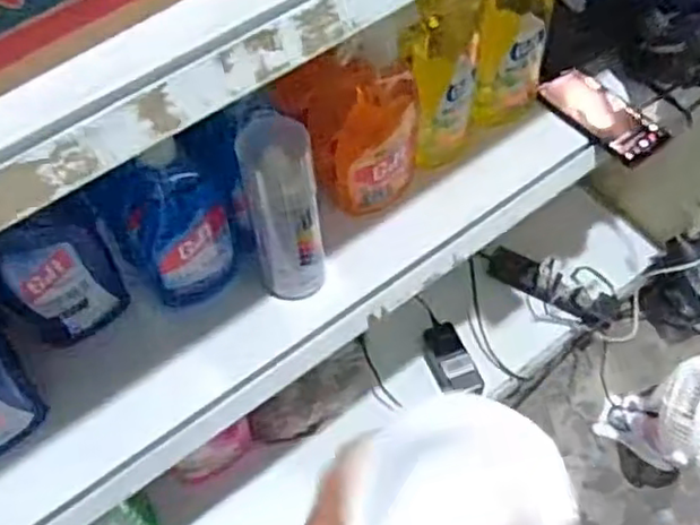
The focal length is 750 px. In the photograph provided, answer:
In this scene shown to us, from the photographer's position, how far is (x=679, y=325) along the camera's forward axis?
1398mm

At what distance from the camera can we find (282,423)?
3.927 ft

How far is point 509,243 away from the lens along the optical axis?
1401mm

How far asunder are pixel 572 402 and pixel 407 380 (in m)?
0.332

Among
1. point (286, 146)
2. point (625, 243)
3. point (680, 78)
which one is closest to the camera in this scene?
point (286, 146)

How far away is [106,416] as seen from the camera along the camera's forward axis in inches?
29.53

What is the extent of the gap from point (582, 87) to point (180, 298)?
53.1cm

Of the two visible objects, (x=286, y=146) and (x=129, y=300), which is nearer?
(x=286, y=146)

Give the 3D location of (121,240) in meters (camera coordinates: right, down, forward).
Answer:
(-0.219, -0.021, 0.718)

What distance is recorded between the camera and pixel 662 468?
127.1cm

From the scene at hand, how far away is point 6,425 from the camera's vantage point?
656 mm

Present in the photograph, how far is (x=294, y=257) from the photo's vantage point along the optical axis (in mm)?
714

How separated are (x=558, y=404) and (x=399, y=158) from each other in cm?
76.3

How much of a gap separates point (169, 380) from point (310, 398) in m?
0.447

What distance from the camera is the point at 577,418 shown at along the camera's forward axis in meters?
1.339

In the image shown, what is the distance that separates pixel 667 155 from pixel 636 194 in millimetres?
88

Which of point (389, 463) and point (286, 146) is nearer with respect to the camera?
point (389, 463)

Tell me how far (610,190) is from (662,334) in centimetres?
28.3

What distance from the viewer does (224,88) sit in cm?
41.2

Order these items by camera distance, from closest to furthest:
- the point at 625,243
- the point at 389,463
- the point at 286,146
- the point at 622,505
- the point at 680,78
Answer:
the point at 389,463 < the point at 286,146 < the point at 680,78 < the point at 622,505 < the point at 625,243

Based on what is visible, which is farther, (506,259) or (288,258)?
(506,259)

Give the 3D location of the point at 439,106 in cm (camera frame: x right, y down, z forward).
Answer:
(9.4, -16.3, 79.0)

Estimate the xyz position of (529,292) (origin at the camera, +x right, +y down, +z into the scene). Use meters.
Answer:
(0.313, 0.052, 1.314)
